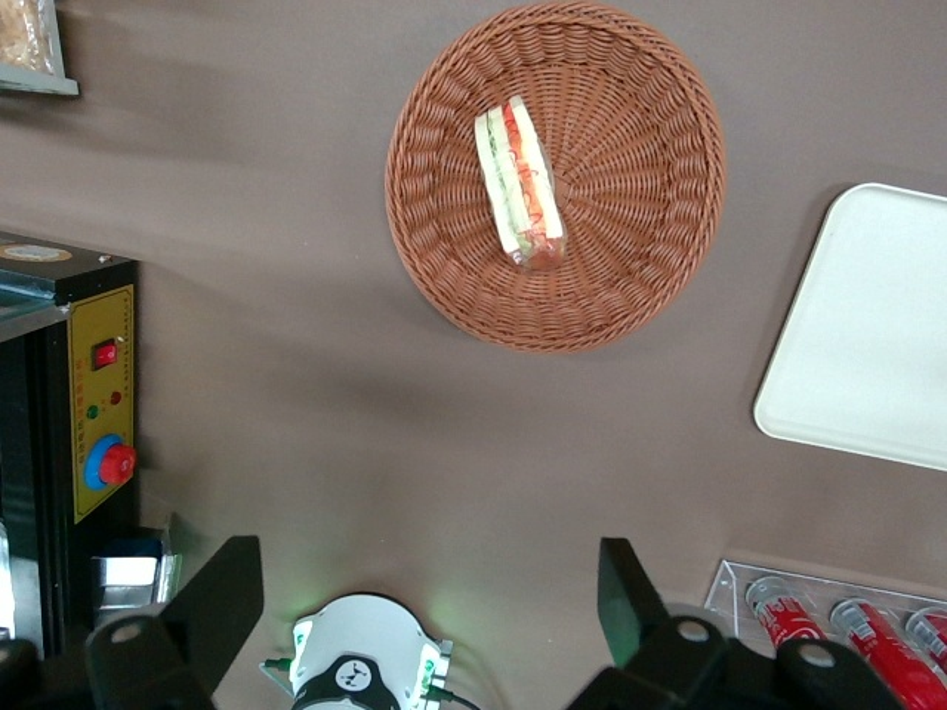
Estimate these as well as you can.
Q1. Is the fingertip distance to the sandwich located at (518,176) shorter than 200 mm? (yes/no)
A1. no

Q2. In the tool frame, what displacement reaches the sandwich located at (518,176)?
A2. right: 47 mm, up: 150 mm, forward: 326 mm

